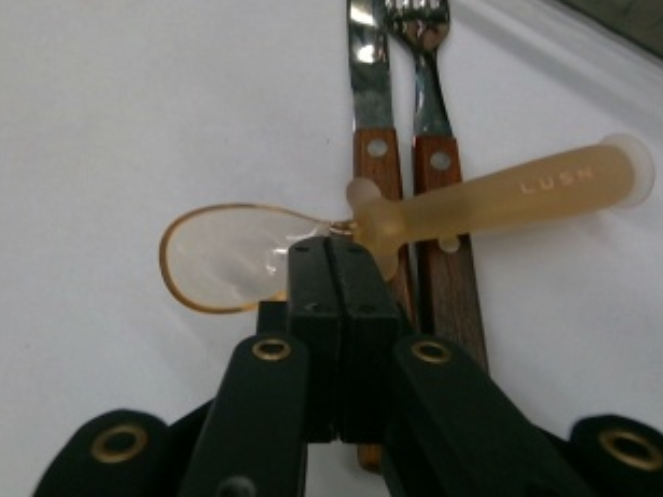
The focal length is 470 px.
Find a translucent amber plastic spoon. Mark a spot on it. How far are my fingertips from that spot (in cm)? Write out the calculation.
Where the fingertips would meet: pixel (314, 266), depth ≈ 11.2 cm
Translucent amber plastic spoon: pixel (224, 244), depth ≈ 14.1 cm
Ahead = object depth − fingertip depth = 14.1 − 11.2 = 2.9 cm
Right of the fingertips ≈ -2.4 cm
Down from the fingertips ≈ -0.5 cm
Distance = √(ahead² + right² + down²) = √(2.9² + (-2.4)² + (-0.5)²) = 3.8 cm
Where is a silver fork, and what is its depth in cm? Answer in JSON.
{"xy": [418, 18], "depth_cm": 17.4}
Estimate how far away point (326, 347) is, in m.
0.075
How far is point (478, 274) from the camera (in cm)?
13.5
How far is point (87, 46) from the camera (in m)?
0.182
